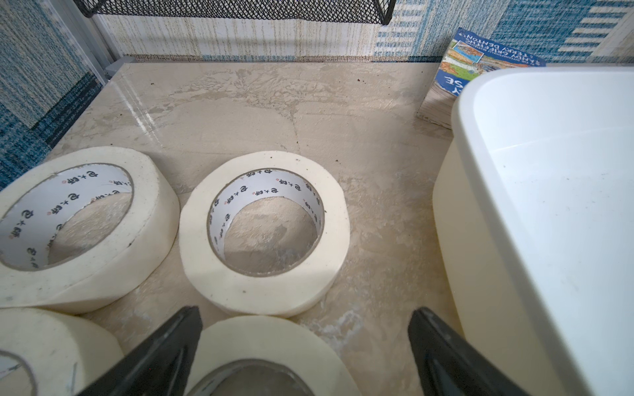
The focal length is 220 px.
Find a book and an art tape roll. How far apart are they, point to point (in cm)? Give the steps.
Book: pixel (476, 55), depth ≈ 30.2 cm
Art tape roll: pixel (76, 286), depth ≈ 12.4 cm
Difference in the image plane ≈ 42.3 cm
Depth difference = 30.2 − 12.4 = 17.8 cm
Distance = √(difference in the image plane² + depth difference²) = √(42.3² + 17.8²) = 45.9 cm
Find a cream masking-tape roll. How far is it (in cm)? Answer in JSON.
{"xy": [64, 351], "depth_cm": 10.8}
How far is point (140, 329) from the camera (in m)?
0.143
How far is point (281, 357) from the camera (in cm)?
10.8
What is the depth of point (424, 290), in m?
0.157
